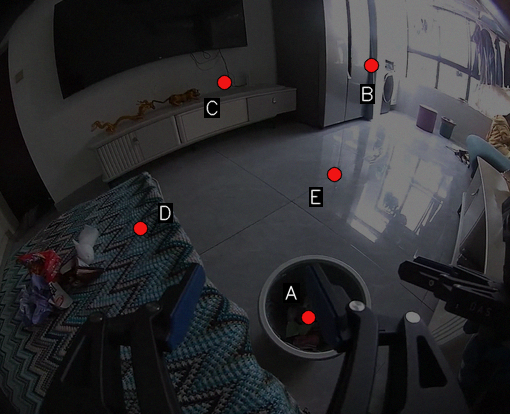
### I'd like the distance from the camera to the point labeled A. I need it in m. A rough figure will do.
0.5 meters

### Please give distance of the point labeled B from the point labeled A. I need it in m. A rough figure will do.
2.6 meters

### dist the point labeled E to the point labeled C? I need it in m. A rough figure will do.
1.3 meters

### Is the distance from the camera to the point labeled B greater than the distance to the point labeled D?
yes

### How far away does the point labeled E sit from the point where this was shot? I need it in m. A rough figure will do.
1.2 meters

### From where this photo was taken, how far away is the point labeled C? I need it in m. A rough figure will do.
1.6 meters

